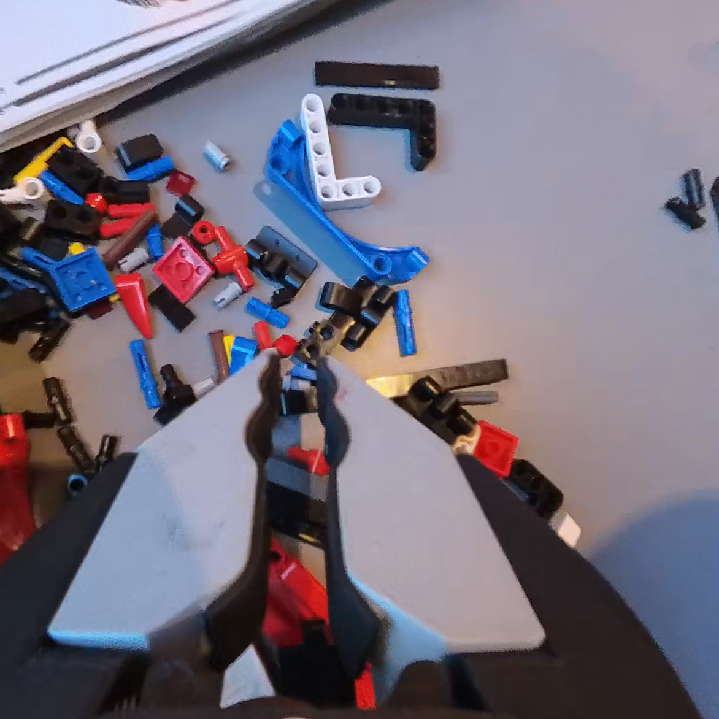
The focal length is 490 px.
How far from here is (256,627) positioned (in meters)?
0.07

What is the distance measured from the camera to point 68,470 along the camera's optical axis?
6.05 inches

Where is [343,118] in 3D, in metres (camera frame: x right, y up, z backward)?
(-0.008, 0.088, -0.193)

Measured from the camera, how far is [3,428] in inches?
5.41

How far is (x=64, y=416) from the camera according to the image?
0.15 m

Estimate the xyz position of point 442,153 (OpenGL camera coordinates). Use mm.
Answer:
(29, 78, -205)

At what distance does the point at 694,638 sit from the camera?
203 mm

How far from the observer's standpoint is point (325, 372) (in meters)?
0.12

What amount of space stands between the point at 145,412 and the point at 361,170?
12.1cm

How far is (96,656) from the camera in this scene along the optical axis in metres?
0.06

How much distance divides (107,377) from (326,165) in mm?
108

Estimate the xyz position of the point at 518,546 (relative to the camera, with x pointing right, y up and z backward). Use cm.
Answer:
(2.4, -2.9, -7.8)

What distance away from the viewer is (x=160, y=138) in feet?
0.59

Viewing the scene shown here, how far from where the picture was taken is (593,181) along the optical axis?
22.0 cm
